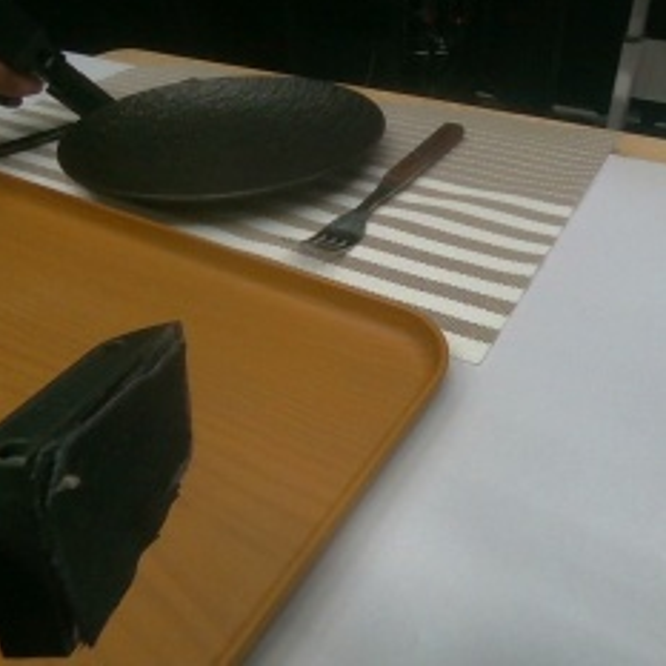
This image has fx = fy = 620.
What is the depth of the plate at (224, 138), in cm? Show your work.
True size: about 20.7 cm
Edge pixels: (58, 151), (385, 126)
Size in pixels = sqrt((385 - 58)^2 + (151 - 126)^2) = 328 px
Distance = focal length * true size / size in pixels = 620 * 20.7 / 328 = 39.1 cm
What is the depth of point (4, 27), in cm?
37.4
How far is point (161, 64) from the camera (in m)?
0.623
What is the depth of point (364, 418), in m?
0.233
